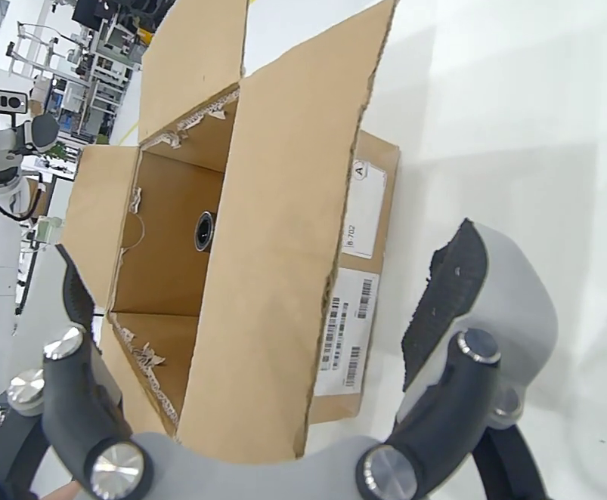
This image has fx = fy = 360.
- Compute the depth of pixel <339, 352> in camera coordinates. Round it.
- Approximately 29 centimetres.
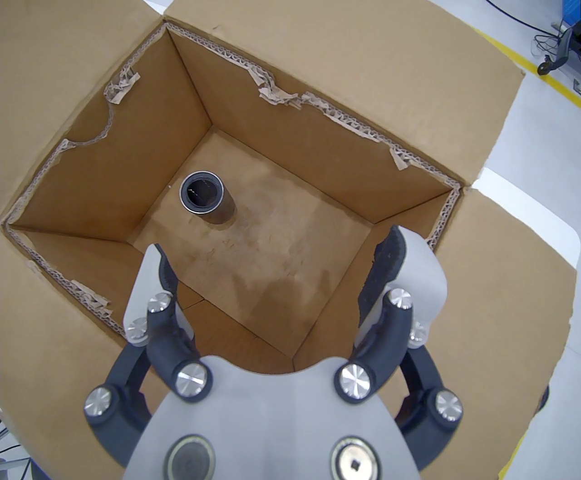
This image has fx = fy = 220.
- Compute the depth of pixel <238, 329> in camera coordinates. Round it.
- Approximately 27 centimetres.
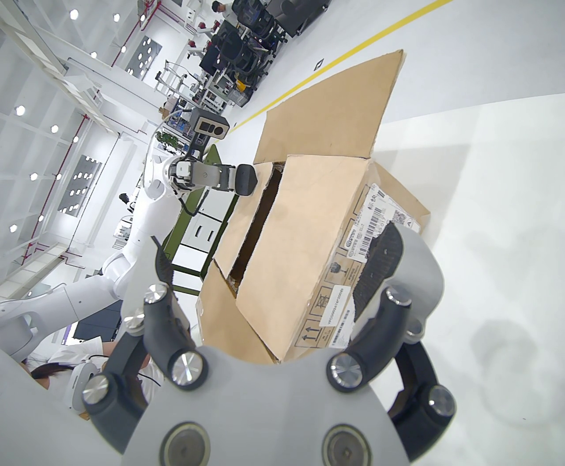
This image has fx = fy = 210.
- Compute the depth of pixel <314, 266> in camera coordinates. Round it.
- Approximately 22 centimetres.
